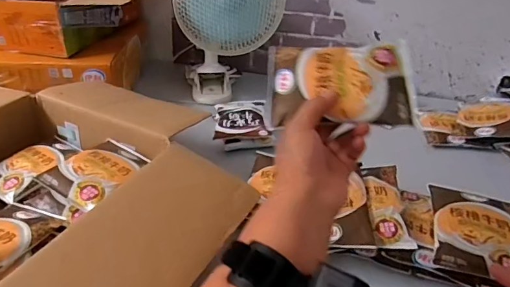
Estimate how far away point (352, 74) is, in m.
0.416
